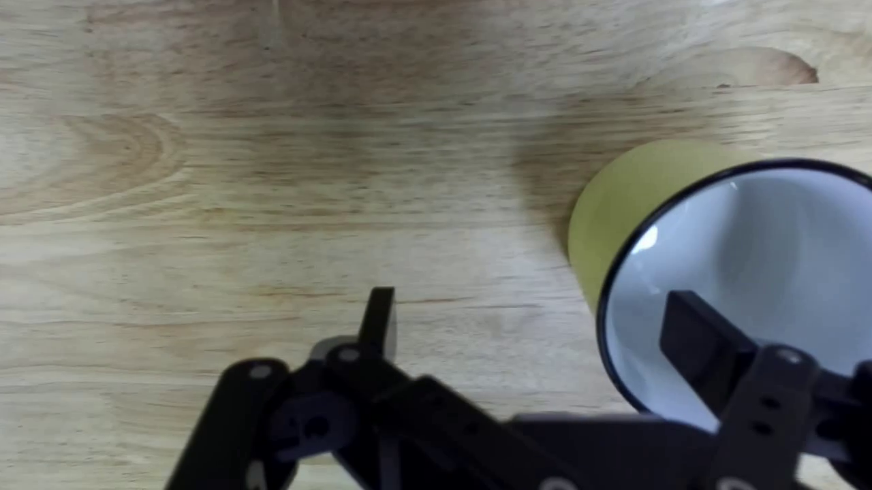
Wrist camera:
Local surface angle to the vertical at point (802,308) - 2°
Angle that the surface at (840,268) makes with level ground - 89°
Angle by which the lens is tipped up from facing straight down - 20°
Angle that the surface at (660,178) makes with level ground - 85°
